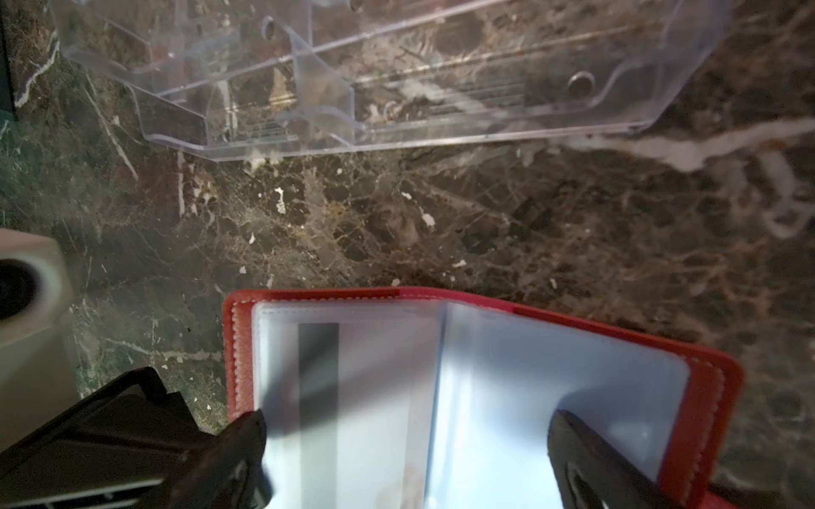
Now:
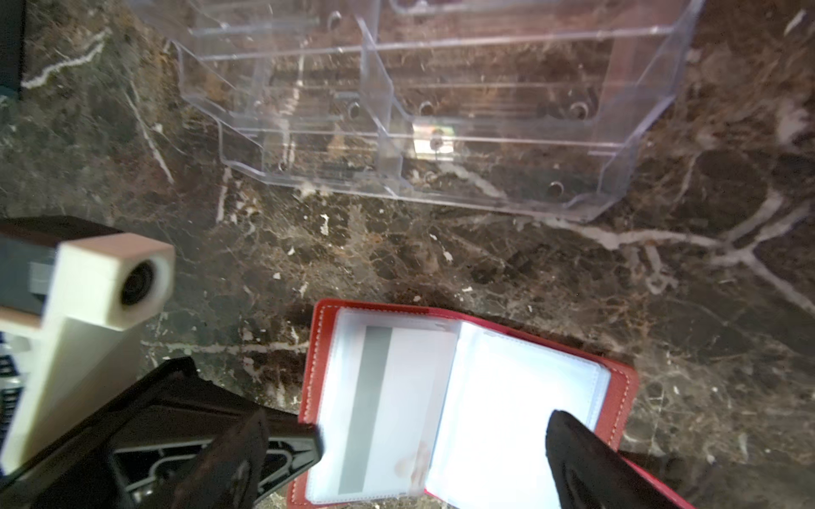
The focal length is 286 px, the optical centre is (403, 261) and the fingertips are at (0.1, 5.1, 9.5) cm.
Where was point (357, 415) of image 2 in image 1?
[309, 440]
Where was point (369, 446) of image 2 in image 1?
[335, 478]
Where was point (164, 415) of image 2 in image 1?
[64, 454]
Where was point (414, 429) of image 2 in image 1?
[393, 452]
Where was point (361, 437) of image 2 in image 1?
[320, 468]
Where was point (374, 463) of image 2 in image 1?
[345, 497]
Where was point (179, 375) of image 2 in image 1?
[132, 391]
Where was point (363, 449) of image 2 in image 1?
[327, 482]
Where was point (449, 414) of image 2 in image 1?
[445, 429]
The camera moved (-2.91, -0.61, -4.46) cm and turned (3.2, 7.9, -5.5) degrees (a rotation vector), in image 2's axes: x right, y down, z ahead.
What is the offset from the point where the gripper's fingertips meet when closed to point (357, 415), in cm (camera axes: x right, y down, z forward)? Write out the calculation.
Match in image 1: (309, 440)
Lens distortion: small
With the camera's turn undone = (309, 440) rotated by (-3.2, -7.9, 5.5) degrees = (238, 463)
Parallax in x = 238 - 357 = -119 px
Pixels from centre = 238 - 403 = -165 px
Depth = (focal length * move right - pixels from centre * move ahead) / parallax = (286 * (-2.91) - (-165) * (-4.46)) / (-119) = (-832.26 - 735.9) / (-119) = -1568.16 / (-119) = 13.2 cm
Right of the camera ≈ -2.1 cm
Down from the camera ≈ 6.6 cm
Offset = (right, down, depth) - fingertips = (-2.1, 6.6, 13.2) - (0.1, 5.1, 9.5) = (-2.2, 1.5, 3.7) cm
Would the fingertips close on that exact spot? no
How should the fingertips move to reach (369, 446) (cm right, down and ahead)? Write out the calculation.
Match in image 1: (335, 478)
Lens distortion: small
With the camera's turn undone = (335, 478) rotated by (-3.2, -7.9, 5.5) degrees = (263, 506)
Parallax in x = 263 - 369 = -106 px
Pixels from centre = 263 - 403 = -140 px
Depth = (focal length * move right - pixels from centre * move ahead) / parallax = (286 * (-2.91) - (-140) * (-4.46)) / (-106) = (-832.26 - 624.4) / (-106) = -1456.66 / (-106) = 13.7 cm
Right of the camera ≈ -1.6 cm
Down from the camera ≈ 8.3 cm
Offset = (right, down, depth) - fingertips = (-1.6, 8.3, 13.7) - (0.1, 5.1, 9.5) = (-1.7, 3.2, 4.2) cm
Would the fingertips close on that exact spot? no
